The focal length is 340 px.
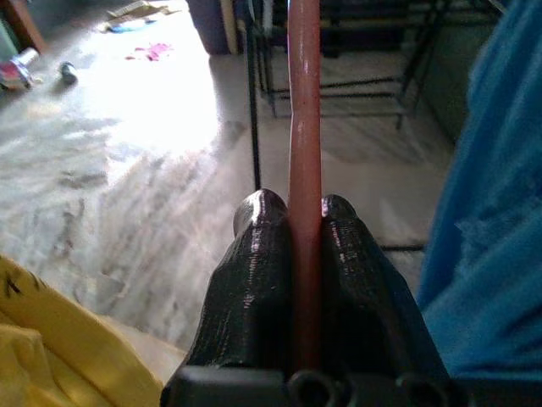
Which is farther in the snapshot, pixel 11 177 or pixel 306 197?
pixel 11 177

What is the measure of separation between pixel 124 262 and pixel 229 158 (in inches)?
19.17

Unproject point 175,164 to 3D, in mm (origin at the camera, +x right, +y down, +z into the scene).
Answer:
(-337, -117, 1201)

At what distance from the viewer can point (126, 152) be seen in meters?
1.265

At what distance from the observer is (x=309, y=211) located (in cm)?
7.9

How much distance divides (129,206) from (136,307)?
0.353 metres

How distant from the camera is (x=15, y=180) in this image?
1197mm

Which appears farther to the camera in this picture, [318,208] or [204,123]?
[204,123]

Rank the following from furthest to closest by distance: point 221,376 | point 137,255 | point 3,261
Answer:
point 137,255 → point 3,261 → point 221,376

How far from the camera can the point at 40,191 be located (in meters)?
1.152

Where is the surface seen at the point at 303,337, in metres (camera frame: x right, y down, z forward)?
(0.006, 0.027, 0.067)

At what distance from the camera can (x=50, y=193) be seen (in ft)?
3.738

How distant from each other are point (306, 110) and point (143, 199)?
108.6 centimetres

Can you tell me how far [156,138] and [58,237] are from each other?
49.5 centimetres

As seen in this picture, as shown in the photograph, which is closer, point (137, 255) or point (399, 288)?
point (399, 288)

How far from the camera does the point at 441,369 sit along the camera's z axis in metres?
0.062

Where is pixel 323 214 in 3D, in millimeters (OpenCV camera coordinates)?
(12, 4, 83)

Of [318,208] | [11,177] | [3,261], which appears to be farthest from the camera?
[11,177]

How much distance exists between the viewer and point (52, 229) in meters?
1.035

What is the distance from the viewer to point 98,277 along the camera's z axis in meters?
0.912

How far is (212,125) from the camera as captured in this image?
4.408 feet

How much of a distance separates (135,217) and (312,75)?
104.6cm

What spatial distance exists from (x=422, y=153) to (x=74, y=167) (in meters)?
1.211
